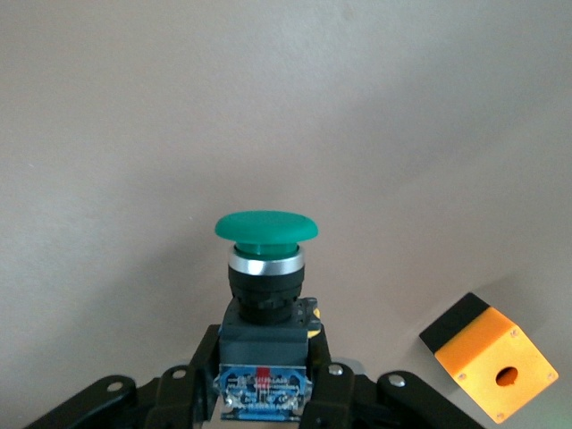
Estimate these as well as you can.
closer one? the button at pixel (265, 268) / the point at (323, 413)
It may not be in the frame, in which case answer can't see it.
The point at (323, 413).
